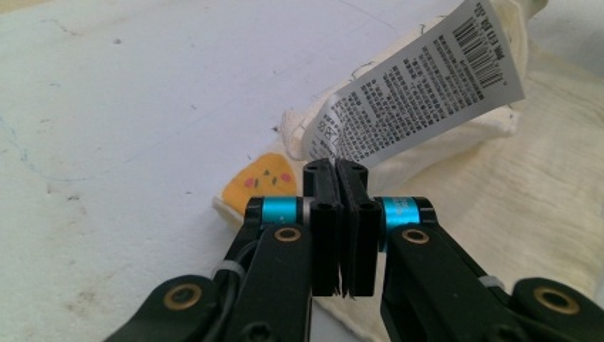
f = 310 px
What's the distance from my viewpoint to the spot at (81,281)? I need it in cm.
roughly 13.2 centimetres
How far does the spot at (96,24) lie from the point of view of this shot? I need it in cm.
roughly 25.0 centimetres
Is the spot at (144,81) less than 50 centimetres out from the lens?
yes
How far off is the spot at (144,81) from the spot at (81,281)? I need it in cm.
roughly 13.5 centimetres
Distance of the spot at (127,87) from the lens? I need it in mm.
roughly 207 millimetres
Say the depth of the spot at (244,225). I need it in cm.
roughly 8.3 centimetres
